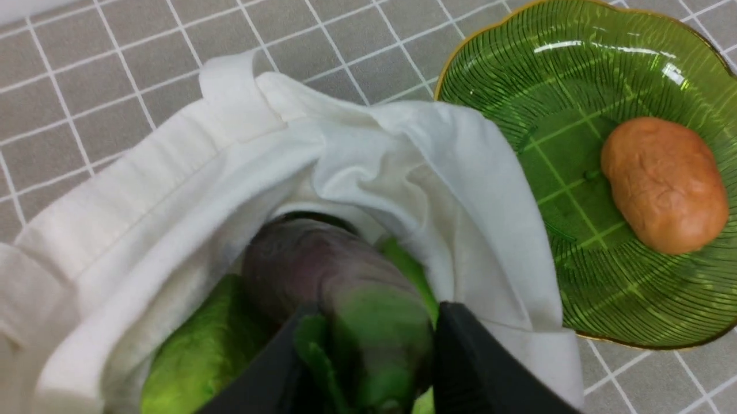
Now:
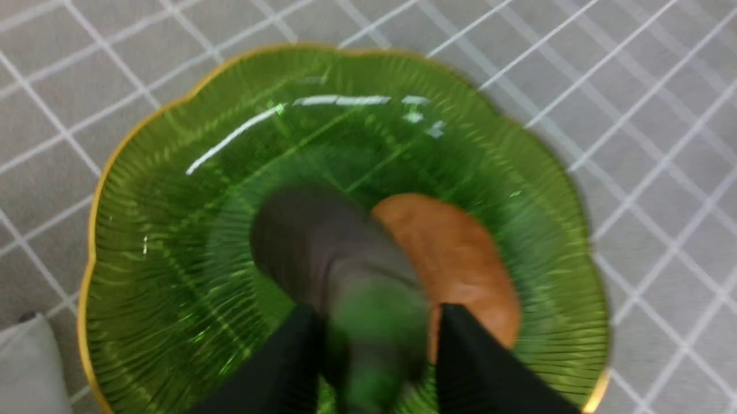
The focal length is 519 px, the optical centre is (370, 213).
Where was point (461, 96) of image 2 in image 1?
[699, 57]
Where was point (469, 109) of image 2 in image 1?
[702, 71]
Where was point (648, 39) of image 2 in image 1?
out of view
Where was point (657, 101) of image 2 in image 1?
out of view
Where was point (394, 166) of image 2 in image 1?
[629, 105]
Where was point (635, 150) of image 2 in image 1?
out of view
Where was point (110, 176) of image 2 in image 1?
[444, 69]
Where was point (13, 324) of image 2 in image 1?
hidden
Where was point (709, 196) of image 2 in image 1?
out of view
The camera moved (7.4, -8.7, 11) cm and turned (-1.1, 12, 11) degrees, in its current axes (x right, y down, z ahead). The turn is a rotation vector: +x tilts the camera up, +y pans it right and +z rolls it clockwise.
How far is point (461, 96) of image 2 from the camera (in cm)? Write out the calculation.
Same point in image 1: (699, 57)
Lens distortion: small
Corrected for the turn = (699, 57) rotated by (1.1, -12, -11) degrees = (533, 16)
Parallax in y = 16 - 96 = -80 px
Pixels from centre = 16 - 213 = -197 px
Depth = (focal length × move down - pixels from centre × move ahead) / parallax = (519 × (-8.7) - (-197) × 11) / (-80) = (-4515.3 - (-2167)) / (-80) = -2348.3 / (-80) = 29.4 cm
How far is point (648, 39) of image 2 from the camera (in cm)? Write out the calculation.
Same point in image 1: out of view, so can't triangulate
Estimated depth ≈ 42.6 cm
